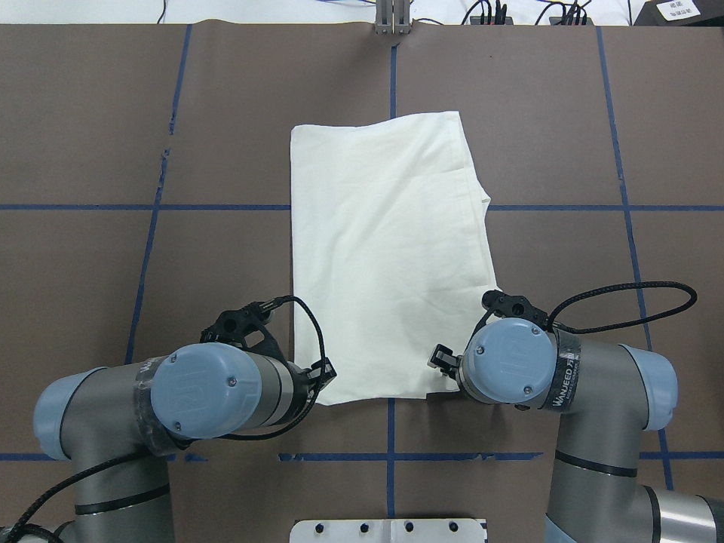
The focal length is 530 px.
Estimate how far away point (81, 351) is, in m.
0.804
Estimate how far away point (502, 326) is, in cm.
48.0
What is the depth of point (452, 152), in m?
0.925
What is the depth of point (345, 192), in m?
0.894
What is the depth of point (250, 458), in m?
0.757
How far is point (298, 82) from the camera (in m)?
0.989
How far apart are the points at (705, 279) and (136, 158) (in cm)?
98.8
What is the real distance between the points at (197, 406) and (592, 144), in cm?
80.4
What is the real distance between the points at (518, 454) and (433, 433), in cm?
12.6
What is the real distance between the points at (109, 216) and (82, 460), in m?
0.570
